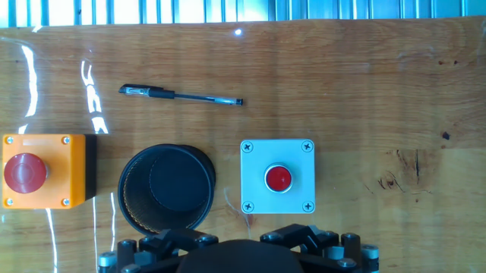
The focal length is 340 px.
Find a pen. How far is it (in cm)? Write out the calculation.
Pixel: (130, 89)
Edges: (120, 88), (242, 101)
Span in the image = sqrt((242 - 120)**2 + (101 - 88)**2) = 123 px
Physical span ~ 14.7 cm
Distance from the camera = focal length * physical span / span in the image = 340 * 14.7 / 123 = 40.6 cm
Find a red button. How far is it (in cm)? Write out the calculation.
Pixel: (24, 171)
Edges: (25, 153), (25, 192)
Span in the image = 192 - 153 = 39 px
Physical span ~ 3.8 cm
Distance from the camera = focal length * physical span / span in the image = 340 * 3.8 / 39 = 33.1 cm
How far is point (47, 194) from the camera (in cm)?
35.2
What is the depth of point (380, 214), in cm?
42.7
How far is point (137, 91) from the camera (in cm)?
41.1
